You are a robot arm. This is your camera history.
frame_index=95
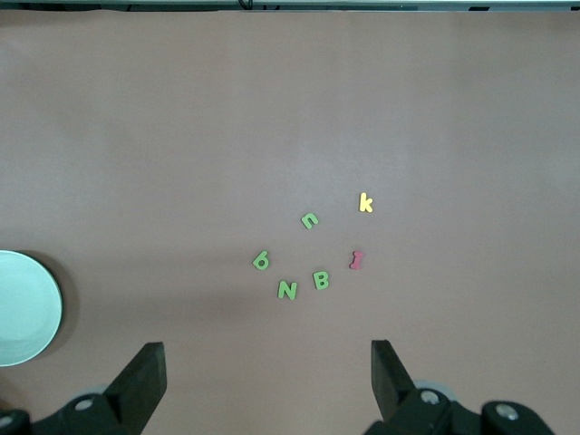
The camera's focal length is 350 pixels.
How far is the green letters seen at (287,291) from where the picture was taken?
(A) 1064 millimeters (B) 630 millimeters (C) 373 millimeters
B
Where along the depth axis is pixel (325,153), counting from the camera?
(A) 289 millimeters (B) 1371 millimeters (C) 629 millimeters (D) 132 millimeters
C
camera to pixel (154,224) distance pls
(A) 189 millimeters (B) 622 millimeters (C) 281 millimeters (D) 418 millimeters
B
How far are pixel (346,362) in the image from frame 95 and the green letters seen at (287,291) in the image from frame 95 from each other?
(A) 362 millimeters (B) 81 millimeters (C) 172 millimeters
C
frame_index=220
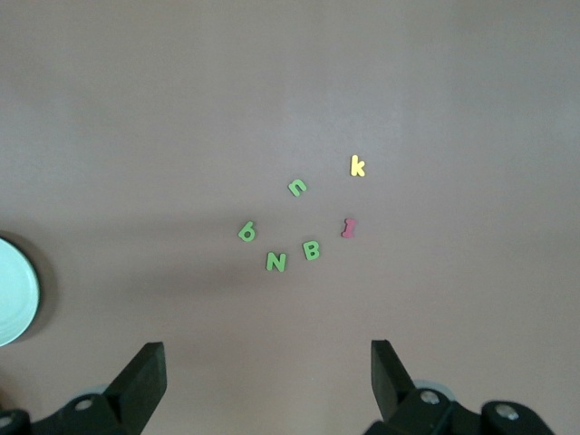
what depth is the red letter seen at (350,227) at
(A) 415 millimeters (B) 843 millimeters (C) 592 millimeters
C
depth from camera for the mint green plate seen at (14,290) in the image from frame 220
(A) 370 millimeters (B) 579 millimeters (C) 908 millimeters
B
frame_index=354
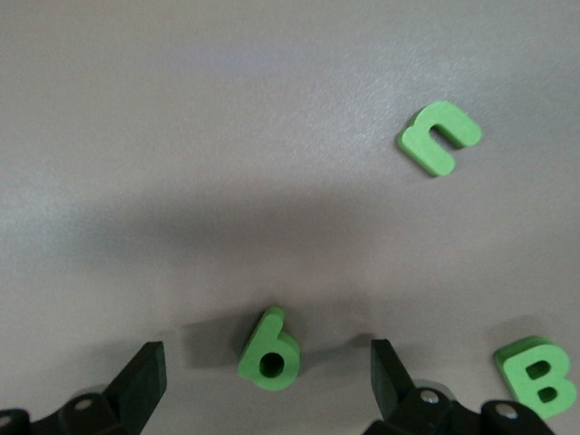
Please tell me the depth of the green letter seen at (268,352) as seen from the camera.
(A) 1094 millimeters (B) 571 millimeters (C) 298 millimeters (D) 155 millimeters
D
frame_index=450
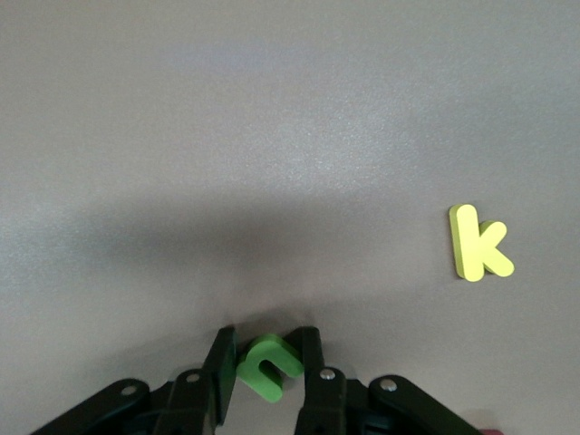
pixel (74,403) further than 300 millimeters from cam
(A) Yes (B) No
B
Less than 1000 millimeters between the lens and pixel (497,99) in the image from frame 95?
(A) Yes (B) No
A
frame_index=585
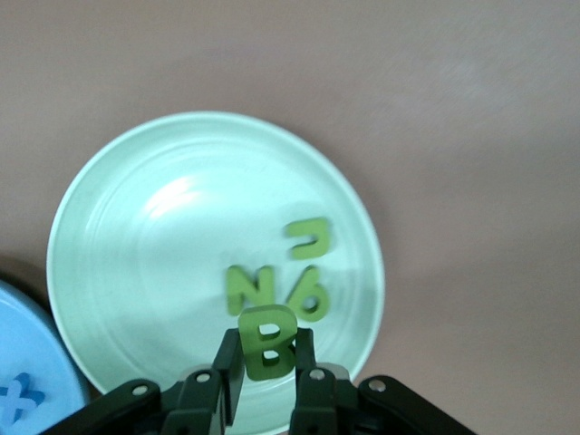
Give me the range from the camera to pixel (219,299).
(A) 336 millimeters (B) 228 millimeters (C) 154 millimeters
B
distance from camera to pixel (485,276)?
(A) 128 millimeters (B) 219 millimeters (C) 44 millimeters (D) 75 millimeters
B
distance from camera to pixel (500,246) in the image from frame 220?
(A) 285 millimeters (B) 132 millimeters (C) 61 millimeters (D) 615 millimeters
D
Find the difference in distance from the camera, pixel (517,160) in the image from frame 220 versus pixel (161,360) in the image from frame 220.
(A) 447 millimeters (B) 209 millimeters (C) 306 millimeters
A
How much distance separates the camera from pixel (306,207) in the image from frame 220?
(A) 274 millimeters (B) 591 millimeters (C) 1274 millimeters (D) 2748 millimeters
B
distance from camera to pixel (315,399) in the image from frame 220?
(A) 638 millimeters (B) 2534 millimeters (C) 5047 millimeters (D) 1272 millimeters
A
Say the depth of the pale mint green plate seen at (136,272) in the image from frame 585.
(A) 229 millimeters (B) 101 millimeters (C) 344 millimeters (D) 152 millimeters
A
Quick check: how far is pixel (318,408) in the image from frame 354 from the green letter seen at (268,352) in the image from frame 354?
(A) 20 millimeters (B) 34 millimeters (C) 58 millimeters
B
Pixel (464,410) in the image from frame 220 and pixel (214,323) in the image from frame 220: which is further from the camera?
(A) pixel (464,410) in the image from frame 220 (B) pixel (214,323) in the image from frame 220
B
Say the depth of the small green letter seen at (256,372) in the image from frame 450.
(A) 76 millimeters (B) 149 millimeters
B
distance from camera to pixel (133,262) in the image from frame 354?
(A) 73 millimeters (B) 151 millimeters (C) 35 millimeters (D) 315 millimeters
B
